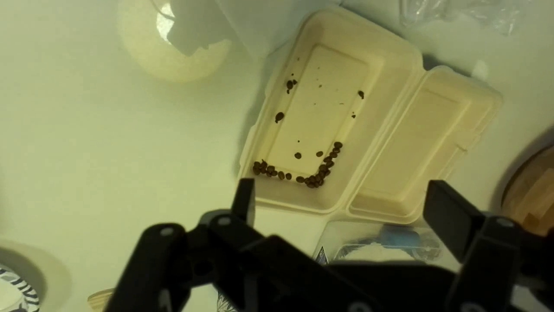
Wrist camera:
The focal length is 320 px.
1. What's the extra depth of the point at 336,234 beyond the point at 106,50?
about 19.0 cm
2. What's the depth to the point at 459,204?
about 13.1 cm
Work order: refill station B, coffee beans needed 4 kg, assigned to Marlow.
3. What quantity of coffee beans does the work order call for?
The work order calls for 4 kg of coffee beans.
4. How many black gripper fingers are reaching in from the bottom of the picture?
Two.
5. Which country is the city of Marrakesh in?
Marrakesh is in Morocco.
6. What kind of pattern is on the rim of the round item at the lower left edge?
Its rim has dark stripes on a white background.
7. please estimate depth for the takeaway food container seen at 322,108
about 39.2 cm
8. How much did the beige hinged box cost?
The photo can't tell me that.
